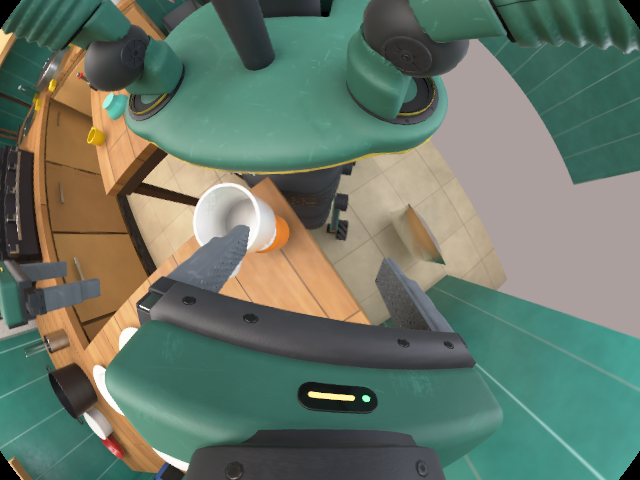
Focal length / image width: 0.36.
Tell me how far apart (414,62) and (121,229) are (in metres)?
1.979

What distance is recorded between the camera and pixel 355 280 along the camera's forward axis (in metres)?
1.404

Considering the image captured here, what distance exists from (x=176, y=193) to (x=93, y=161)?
1.258 m

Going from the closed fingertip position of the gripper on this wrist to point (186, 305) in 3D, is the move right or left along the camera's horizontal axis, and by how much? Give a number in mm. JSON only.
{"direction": "left", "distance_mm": 37}

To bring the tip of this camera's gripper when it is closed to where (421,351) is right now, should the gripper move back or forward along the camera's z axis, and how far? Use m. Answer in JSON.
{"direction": "back", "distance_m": 0.119}

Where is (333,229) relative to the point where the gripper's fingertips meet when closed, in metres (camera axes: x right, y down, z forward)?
(0.073, -0.066, 0.995)

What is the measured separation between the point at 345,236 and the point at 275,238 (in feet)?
3.004

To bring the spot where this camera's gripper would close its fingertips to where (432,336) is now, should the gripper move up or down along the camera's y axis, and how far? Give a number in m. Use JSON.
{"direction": "down", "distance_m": 0.024}

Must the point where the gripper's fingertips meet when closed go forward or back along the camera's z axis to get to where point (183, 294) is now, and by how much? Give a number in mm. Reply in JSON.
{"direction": "back", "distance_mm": 121}

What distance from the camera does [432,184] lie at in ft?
4.510

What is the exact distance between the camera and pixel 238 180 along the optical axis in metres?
1.427

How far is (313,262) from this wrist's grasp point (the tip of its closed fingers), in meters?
0.327

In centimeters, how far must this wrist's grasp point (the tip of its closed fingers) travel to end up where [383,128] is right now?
18.7

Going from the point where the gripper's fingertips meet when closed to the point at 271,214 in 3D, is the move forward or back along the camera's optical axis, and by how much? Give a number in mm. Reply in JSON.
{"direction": "forward", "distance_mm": 167}

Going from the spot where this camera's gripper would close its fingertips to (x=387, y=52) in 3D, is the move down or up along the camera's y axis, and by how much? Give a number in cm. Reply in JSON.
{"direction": "up", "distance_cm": 18.1}

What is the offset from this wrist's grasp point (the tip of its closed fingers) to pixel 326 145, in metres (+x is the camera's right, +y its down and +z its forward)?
(0.012, -0.127, 0.079)

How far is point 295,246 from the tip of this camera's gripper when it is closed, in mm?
330

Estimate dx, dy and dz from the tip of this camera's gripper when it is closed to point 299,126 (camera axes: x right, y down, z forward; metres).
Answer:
(-0.021, -0.153, 0.076)

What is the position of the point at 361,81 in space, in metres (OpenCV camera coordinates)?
(0.045, -0.170, 0.205)

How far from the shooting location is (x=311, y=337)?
0.064 m
